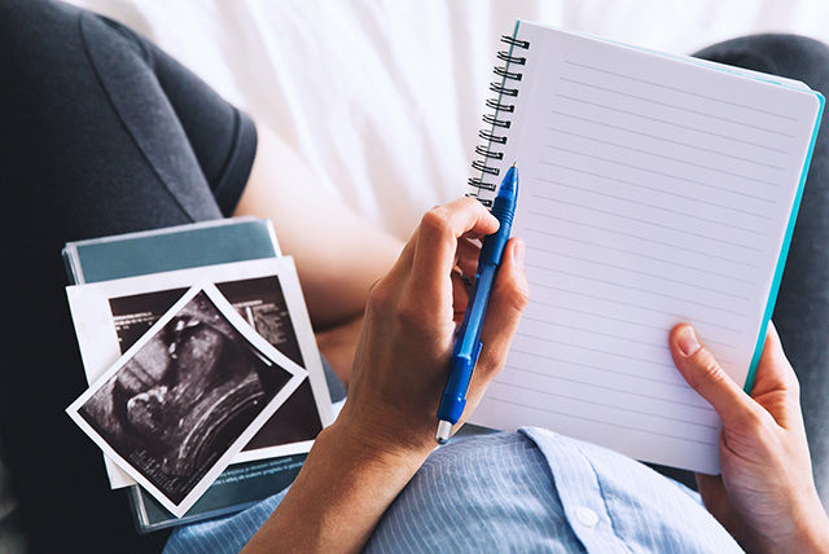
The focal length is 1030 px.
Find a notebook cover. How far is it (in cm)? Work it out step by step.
Position in the image: (171, 259)
Opposite edges: (166, 228), (226, 513)
Span in the image = sqrt((226 - 166)^2 + (513 - 228)^2) = 291 px
True span: about 16.8 cm
Distance = focal length * true span / span in the image = 1030 * 16.8 / 291 = 59.5 cm
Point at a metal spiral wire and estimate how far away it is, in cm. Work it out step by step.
Position in the image: (498, 117)
Opposite edges: (478, 199), (516, 39)
Span in the image = sqrt((516 - 478)^2 + (199 - 39)^2) = 164 px
True span: about 8.8 cm
Distance = focal length * true span / span in the image = 1030 * 8.8 / 164 = 55.3 cm
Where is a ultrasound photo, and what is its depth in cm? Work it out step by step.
Position in the image: (183, 398)
Opposite edges: (123, 460), (242, 333)
Span in the image = sqrt((242 - 123)^2 + (460 - 333)^2) = 174 px
True span: about 9.8 cm
Distance = focal length * true span / span in the image = 1030 * 9.8 / 174 = 58.0 cm
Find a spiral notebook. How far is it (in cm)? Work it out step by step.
Position in the image: (640, 231)
Opposite edges: (624, 452), (652, 52)
Span in the image = sqrt((652 - 624)^2 + (452 - 52)^2) = 401 px
True span: about 21.7 cm
Distance = focal length * true span / span in the image = 1030 * 21.7 / 401 = 55.7 cm
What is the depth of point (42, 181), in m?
0.60
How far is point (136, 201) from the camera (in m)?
0.62
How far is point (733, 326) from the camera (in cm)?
57.3
